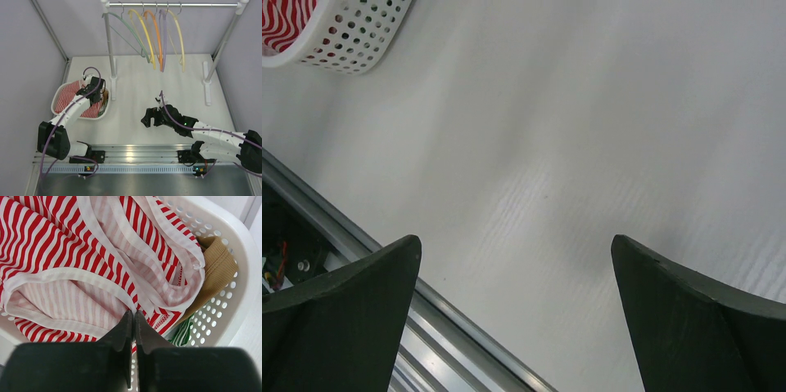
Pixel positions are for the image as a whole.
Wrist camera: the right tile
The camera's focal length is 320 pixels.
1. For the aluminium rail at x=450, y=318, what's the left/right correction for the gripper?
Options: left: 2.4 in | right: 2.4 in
left: 2.4 in
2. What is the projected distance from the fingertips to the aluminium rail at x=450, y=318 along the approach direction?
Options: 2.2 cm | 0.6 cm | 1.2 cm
2.2 cm
